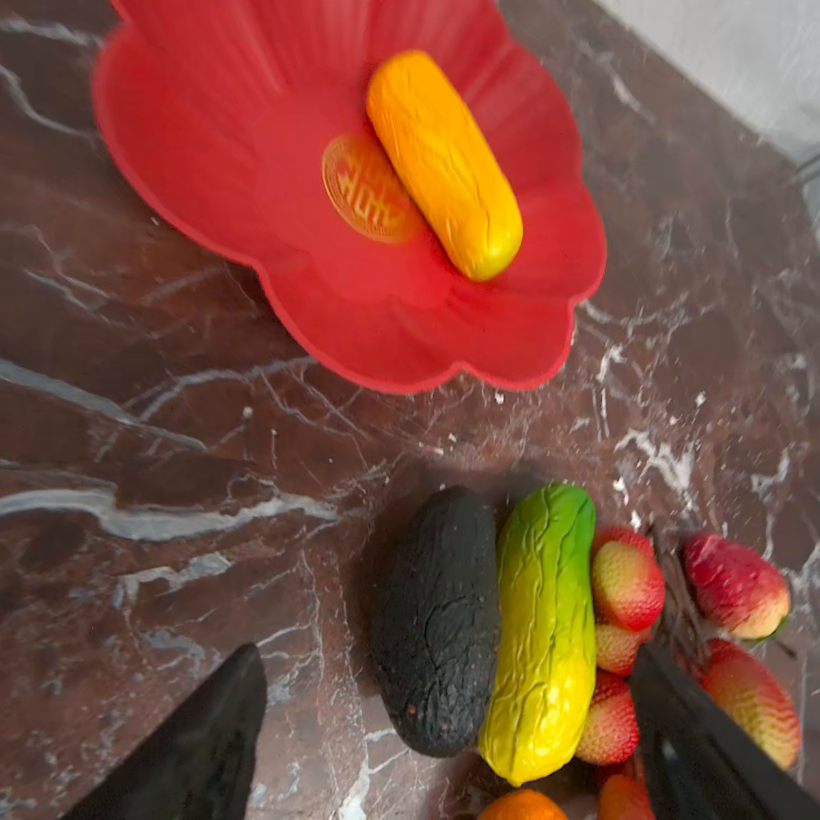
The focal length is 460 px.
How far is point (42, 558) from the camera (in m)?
0.15
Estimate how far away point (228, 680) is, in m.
0.08
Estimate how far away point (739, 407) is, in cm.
42.4
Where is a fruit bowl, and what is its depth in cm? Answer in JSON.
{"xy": [228, 83], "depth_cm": 21.3}
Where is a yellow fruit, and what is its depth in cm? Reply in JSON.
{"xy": [424, 124], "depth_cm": 23.7}
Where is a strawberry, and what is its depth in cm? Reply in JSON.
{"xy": [743, 596], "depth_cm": 29.4}
